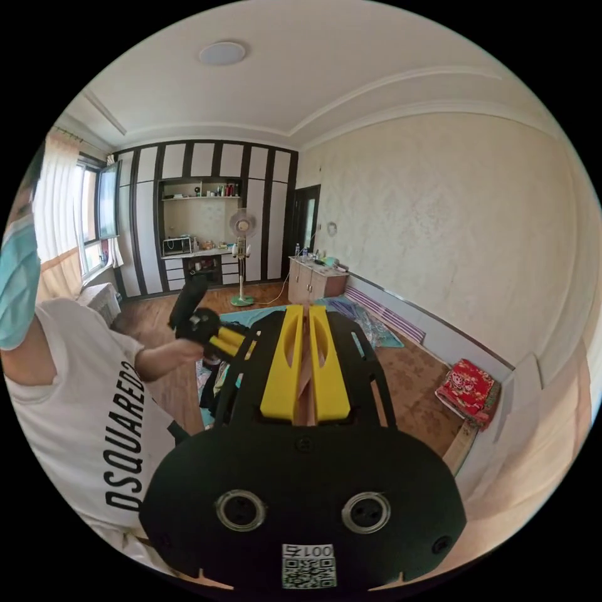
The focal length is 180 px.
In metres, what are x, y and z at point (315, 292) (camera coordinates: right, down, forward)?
(0.233, -0.248, 2.948)

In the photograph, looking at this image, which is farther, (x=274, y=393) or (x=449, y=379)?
(x=449, y=379)

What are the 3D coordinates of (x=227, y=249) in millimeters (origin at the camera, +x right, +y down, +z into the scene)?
(-1835, -1424, 4050)

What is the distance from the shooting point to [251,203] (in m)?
3.82

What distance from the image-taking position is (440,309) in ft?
5.21

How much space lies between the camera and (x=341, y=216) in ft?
9.22

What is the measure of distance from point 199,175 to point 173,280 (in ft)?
8.46

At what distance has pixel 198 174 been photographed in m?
2.98

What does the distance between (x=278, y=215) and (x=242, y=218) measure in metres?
1.70

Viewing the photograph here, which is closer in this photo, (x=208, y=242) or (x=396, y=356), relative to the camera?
(x=396, y=356)

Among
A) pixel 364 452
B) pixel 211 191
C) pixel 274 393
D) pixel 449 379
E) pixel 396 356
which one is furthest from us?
pixel 211 191

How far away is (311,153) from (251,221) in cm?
235.3

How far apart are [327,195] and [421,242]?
2146 millimetres

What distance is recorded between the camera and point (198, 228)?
3.74 meters

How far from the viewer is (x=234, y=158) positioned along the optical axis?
10.324 ft

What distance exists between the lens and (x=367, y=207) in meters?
2.28

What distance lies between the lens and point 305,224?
153.94 inches

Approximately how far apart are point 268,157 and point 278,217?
163.1 cm

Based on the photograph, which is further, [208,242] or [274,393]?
[208,242]

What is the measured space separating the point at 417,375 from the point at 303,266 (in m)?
2.50

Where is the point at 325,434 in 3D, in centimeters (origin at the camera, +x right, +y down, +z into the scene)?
(0.7, 4.0, 4.7)

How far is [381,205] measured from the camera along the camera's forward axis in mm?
2045

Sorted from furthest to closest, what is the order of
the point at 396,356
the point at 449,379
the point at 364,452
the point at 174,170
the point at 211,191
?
the point at 211,191 → the point at 174,170 → the point at 396,356 → the point at 449,379 → the point at 364,452
